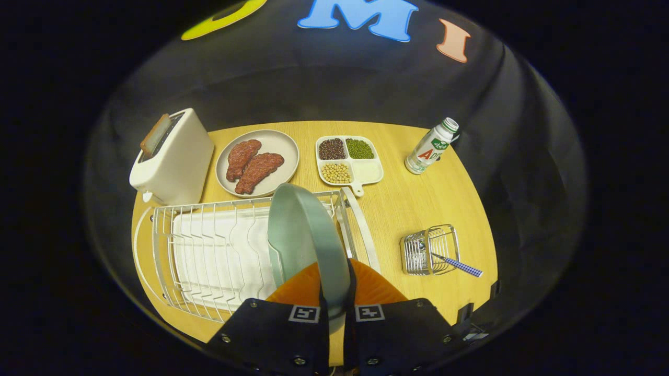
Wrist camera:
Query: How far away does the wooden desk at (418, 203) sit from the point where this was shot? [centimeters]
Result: 39.6cm
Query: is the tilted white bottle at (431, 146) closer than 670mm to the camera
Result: yes
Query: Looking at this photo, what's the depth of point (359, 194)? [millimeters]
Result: 354mm
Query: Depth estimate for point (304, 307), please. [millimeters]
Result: 66mm
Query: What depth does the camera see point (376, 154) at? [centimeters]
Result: 42.1cm
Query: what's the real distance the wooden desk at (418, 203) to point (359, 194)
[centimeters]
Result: 16.3cm
